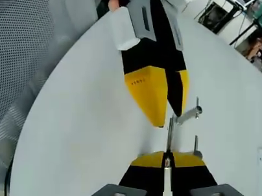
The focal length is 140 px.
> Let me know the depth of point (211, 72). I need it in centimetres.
Around 32.9 centimetres
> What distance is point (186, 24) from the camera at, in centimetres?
Around 40.4 centimetres
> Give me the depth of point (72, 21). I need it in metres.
Around 0.259 metres
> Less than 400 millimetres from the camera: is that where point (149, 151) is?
Yes
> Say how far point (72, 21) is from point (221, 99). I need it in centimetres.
Around 41.0 centimetres
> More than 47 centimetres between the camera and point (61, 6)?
No
